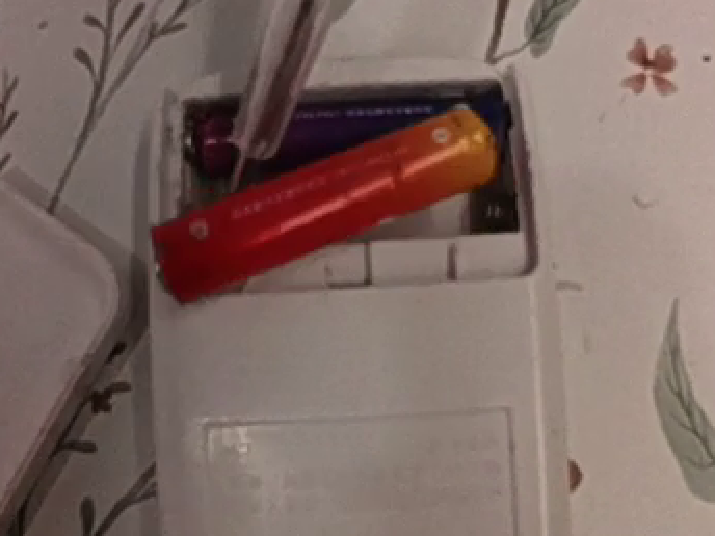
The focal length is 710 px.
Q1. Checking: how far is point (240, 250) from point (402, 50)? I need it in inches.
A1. 1.8 in

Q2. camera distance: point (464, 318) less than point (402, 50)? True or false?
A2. true

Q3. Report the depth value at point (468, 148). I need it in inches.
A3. 3.5 in

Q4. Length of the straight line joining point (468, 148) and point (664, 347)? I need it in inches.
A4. 1.8 in

